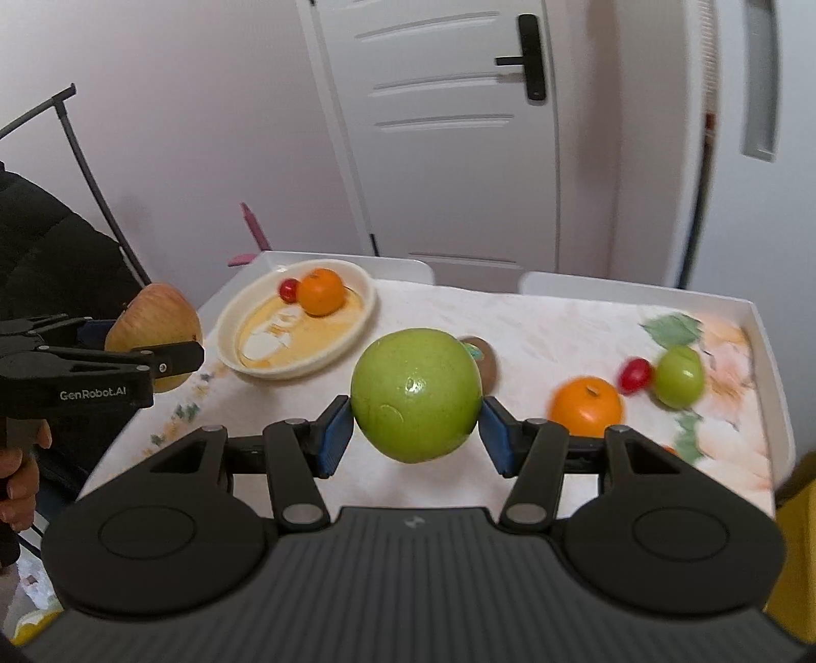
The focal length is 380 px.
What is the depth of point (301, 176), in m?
1.23
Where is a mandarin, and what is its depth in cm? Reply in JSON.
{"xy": [321, 292], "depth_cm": 42.6}
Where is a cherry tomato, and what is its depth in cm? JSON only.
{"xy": [289, 288], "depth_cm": 46.7}
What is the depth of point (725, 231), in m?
0.32
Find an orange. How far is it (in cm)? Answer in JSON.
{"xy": [586, 406], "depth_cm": 24.6}
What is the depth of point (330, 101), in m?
1.22
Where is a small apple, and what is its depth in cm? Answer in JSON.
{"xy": [677, 377], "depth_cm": 25.0}
